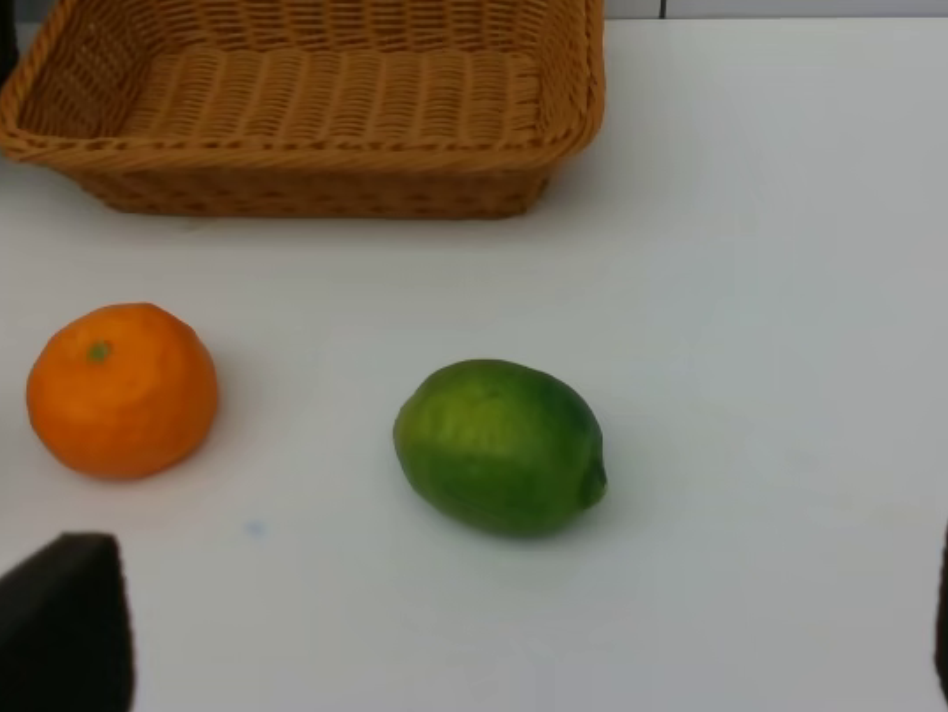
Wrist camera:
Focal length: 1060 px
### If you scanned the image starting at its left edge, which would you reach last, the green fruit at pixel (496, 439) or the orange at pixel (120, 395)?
the green fruit

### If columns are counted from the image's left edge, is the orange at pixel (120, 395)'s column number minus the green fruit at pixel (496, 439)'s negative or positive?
negative

